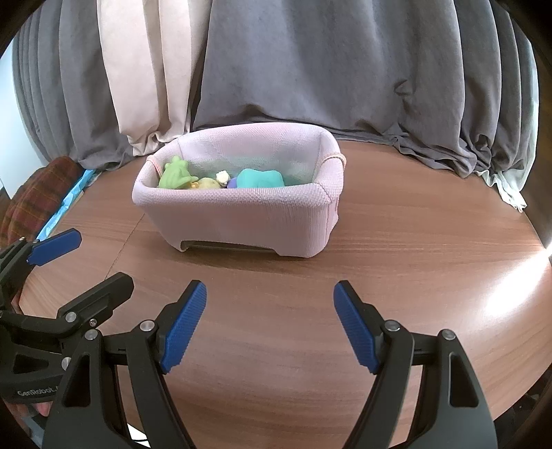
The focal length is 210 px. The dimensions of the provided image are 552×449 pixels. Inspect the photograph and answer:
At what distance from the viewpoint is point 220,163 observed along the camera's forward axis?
0.292m

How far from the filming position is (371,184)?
340mm

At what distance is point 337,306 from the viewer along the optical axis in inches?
4.16

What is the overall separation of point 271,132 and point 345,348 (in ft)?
0.859

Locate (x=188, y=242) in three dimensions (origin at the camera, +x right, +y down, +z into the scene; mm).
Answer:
(-104, 23, 255)

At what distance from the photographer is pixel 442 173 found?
1.172ft

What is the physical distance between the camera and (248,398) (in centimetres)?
14.4

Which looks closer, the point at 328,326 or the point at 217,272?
the point at 328,326

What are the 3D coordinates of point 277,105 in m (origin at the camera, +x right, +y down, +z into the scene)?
(0.017, -0.278, 0.441)

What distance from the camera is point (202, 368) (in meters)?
0.166

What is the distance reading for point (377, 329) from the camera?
0.069 m

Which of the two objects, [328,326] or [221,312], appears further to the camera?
[221,312]

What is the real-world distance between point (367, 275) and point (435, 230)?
0.152 metres

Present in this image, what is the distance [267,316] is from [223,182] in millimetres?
180

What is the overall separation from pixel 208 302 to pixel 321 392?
5.99 inches

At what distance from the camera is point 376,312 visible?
7.9cm

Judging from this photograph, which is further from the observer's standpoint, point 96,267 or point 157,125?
point 157,125

